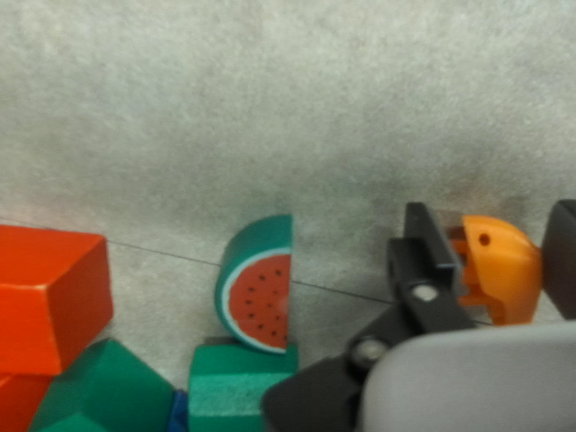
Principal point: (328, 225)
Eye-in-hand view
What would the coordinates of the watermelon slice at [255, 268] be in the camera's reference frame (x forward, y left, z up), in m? [0.152, 0.024, -0.013]
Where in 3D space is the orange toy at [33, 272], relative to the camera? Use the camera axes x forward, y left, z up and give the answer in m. [0.141, 0.091, -0.014]
